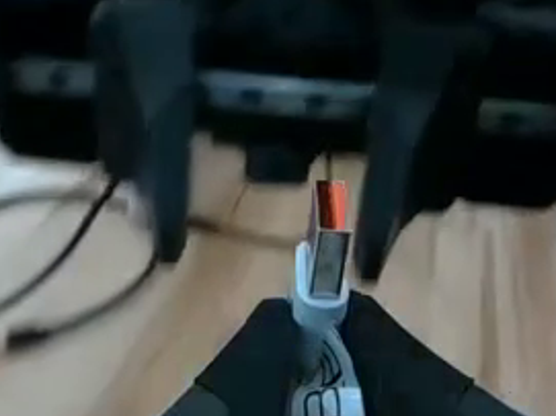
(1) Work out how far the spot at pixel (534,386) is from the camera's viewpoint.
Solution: around 43.5 centimetres
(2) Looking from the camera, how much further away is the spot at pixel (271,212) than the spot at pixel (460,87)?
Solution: around 40.4 centimetres
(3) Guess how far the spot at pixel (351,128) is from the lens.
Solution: around 21.2 centimetres
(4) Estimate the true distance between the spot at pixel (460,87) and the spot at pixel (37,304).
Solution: around 37.5 centimetres
